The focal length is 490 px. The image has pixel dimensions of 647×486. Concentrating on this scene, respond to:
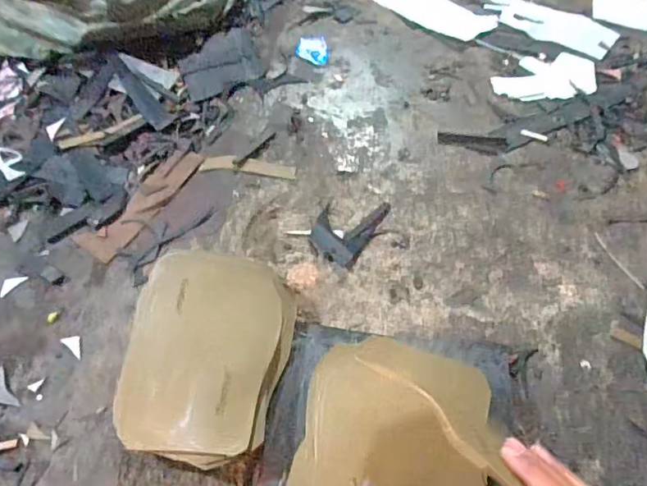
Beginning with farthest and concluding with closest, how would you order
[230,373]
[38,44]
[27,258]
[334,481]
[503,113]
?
1. [38,44]
2. [503,113]
3. [27,258]
4. [230,373]
5. [334,481]

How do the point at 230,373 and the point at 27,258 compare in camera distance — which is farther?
the point at 27,258

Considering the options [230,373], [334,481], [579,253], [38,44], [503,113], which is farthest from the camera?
[38,44]

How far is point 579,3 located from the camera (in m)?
1.120

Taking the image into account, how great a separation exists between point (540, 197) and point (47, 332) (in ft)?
2.641

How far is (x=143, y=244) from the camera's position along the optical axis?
0.805 metres

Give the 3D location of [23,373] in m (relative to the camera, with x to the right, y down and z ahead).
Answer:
(-0.439, 0.191, 0.704)

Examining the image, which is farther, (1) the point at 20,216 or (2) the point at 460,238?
(1) the point at 20,216

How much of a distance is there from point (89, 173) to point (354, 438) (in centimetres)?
68.2

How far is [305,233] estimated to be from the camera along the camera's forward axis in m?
0.781

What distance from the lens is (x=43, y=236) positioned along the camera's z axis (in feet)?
2.779

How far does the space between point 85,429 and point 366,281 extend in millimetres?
429

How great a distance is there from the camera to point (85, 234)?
0.843 metres

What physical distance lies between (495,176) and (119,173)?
67.2cm

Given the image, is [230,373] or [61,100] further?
[61,100]

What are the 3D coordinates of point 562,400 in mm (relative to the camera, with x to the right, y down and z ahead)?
(300, 197, 617)

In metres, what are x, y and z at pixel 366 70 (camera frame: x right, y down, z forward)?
(0.087, -0.355, 1.004)

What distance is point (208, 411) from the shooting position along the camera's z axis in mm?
557

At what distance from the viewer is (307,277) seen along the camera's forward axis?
73.9cm

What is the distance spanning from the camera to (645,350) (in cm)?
62.9

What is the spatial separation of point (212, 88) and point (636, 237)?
0.811 metres

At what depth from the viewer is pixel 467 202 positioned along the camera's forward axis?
0.798 m

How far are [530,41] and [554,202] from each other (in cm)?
41.6
